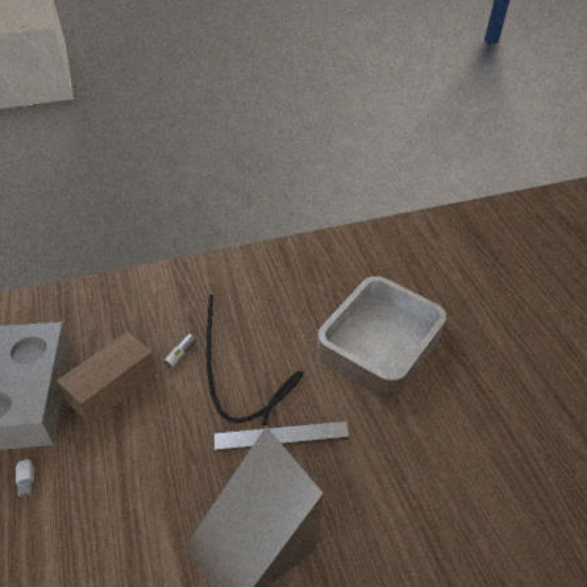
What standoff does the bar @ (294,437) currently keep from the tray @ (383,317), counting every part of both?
About 5.6 centimetres

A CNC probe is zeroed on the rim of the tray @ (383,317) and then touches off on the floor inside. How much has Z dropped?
About 3.0 centimetres

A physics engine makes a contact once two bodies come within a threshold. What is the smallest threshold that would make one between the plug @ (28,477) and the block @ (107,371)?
About 7.1 centimetres

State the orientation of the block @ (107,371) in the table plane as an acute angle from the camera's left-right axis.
About 48°

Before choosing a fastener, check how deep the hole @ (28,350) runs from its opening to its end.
About 1.0 centimetres

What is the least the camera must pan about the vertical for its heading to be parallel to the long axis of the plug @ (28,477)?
About 17°

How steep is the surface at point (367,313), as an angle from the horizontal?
About 0°

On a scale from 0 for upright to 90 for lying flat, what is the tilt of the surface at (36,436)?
About 0°

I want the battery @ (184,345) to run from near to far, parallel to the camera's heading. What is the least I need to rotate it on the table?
About 29°

